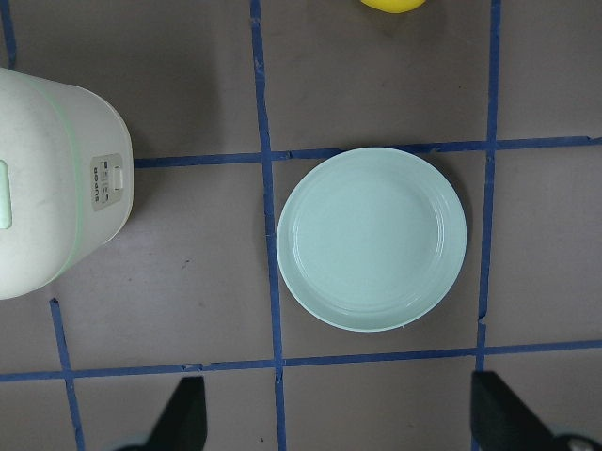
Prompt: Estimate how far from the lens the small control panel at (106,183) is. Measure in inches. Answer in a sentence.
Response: Measured from the camera, the small control panel at (106,183) is 14.4 inches away.

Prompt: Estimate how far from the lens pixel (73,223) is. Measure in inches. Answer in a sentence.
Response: Measured from the camera, pixel (73,223) is 12.3 inches away.

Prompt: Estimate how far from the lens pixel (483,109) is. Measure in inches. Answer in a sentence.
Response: Measured from the camera, pixel (483,109) is 18.0 inches away.

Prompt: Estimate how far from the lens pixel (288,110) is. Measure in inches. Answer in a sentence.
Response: Measured from the camera, pixel (288,110) is 17.8 inches away.

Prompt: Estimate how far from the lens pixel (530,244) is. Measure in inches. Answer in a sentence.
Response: Measured from the camera, pixel (530,244) is 19.4 inches away.

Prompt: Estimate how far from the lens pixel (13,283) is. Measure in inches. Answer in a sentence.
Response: Measured from the camera, pixel (13,283) is 11.8 inches away.

